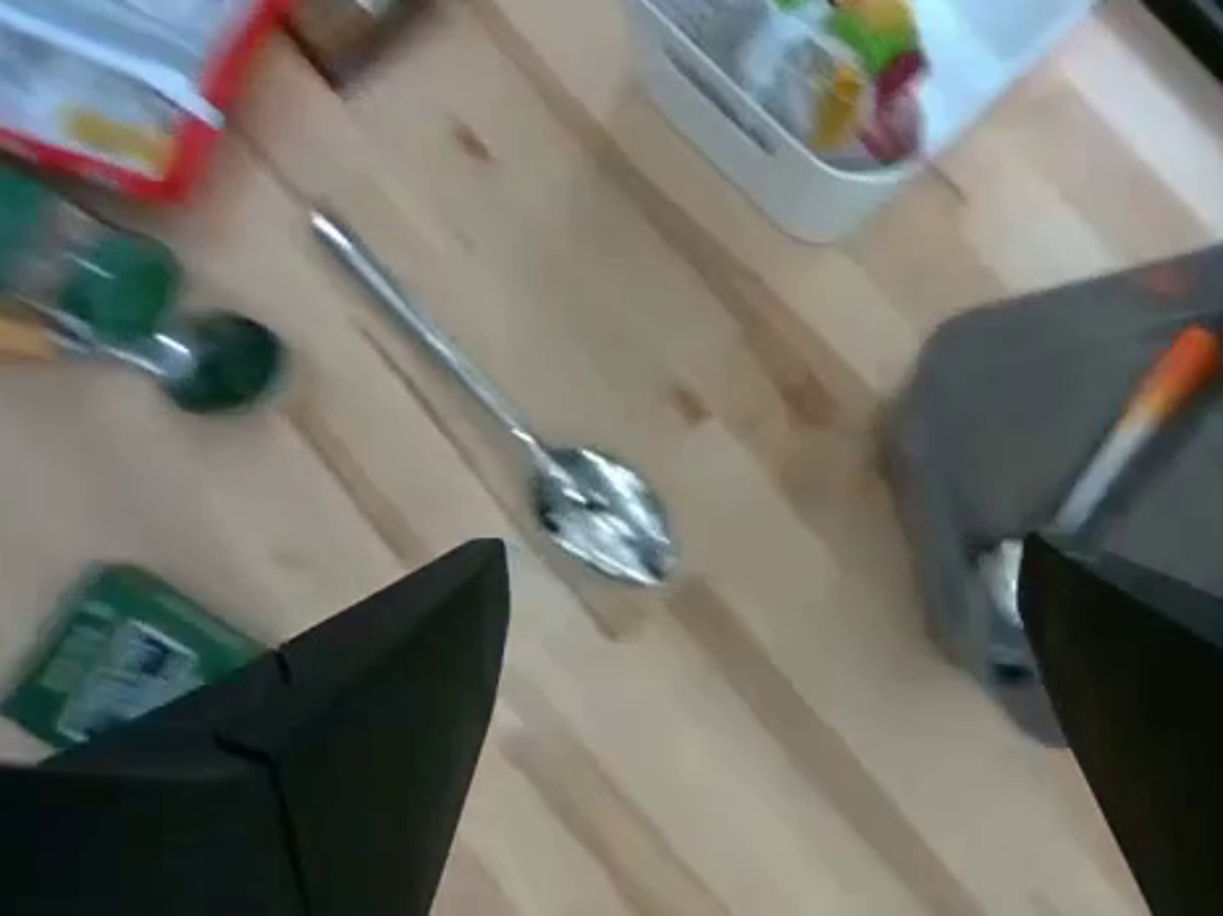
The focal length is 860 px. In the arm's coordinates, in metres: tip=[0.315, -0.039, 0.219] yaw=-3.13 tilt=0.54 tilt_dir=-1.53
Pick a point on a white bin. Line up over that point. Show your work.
White bin: at (998, 14)
Going straight down, the gripper lands at: (740, 588)
Offset right in the image ~ 0.114 m
Offset up in the image ~ 0.250 m
Image right, in the arm's axes = (cos(yaw), sin(yaw)) = (cos(-3.13), sin(-3.13)) = (-1.000, -0.012)
Image up, in the arm's axes = (-sin(yaw), cos(yaw)) = (0.012, -1.000)
Move = offset right * image right + offset up * image up = 0.114 * (-1.000, -0.012) + 0.250 * (0.012, -1.000) = (-0.111, -0.251) m
Goal = tip + move = (0.315, -0.039) + (-0.111, -0.251) = (0.204, -0.290) m
Distance to move = sqrt((-0.111)**2 + (-0.251)**2) = 0.274 m
Already lined up (within 0.02 m)? 0.274 >= 0.02, so no
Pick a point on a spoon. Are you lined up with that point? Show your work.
Spoon: at (599, 518)
Going straight down, the gripper lands at: (740, 588)
Offset right in the image ~ -0.055 m
Offset up in the image ~ 0.027 m
Image right, in the arm's axes = (cos(yaw), sin(yaw)) = (cos(-3.13), sin(-3.13)) = (-1.000, -0.012)
Image up, in the arm's axes = (-sin(yaw), cos(yaw)) = (0.012, -1.000)
Move = offset right * image right + offset up * image up = -0.055 * (-1.000, -0.012) + 0.027 * (0.012, -1.000) = (0.055, -0.026) m
Goal = tip + move = (0.315, -0.039) + (0.055, -0.026) = (0.370, -0.065) m
Distance to move = sqrt(0.055**2 + (-0.026)**2) = 0.061 m
Lined up (within 0.02 m)? 0.061 >= 0.02, so no
